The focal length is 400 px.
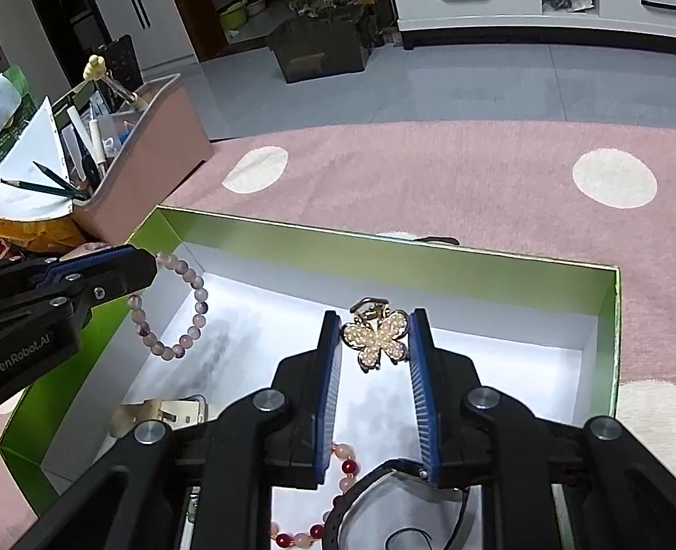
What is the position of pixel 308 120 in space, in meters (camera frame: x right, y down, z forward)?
(-0.110, -0.537, 1.348)

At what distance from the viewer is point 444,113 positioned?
45.54 inches

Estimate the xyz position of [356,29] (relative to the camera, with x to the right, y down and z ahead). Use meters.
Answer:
(0.056, -0.937, 1.349)

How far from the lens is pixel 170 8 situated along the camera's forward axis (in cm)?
197.4

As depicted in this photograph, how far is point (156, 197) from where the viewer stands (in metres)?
0.39

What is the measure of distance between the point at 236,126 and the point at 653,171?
58.65 inches

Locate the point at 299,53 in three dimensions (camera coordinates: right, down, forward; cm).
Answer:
(-17.6, -90.2, 148.2)

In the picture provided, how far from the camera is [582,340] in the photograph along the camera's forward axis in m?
0.18

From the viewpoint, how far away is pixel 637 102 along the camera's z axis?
0.94 m

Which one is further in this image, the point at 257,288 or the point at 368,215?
the point at 368,215

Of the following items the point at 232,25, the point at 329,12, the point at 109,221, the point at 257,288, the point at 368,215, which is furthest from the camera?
the point at 232,25

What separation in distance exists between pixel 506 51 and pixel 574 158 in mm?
1382

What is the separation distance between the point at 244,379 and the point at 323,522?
0.329ft

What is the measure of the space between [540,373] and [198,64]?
2.74 m

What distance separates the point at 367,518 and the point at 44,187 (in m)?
0.38

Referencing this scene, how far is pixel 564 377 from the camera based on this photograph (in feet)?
0.59

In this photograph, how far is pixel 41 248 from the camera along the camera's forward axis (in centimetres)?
35.7

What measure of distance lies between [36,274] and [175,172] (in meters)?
0.28

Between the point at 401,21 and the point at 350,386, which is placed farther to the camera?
the point at 401,21

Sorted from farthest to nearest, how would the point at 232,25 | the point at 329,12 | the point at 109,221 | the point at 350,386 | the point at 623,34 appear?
1. the point at 232,25
2. the point at 329,12
3. the point at 623,34
4. the point at 109,221
5. the point at 350,386

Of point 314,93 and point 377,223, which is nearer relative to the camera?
point 377,223

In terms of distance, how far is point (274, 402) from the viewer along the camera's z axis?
82 millimetres

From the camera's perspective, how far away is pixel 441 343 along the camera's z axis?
8.49 inches
